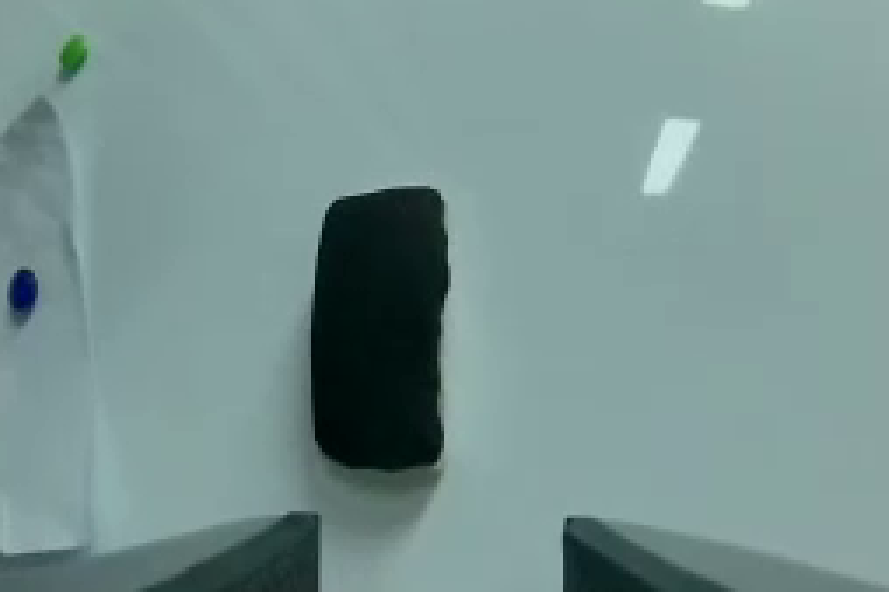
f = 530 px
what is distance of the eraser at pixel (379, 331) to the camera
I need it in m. Looks like 0.202 m.
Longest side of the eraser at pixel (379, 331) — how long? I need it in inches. Looks like 4.5 in.
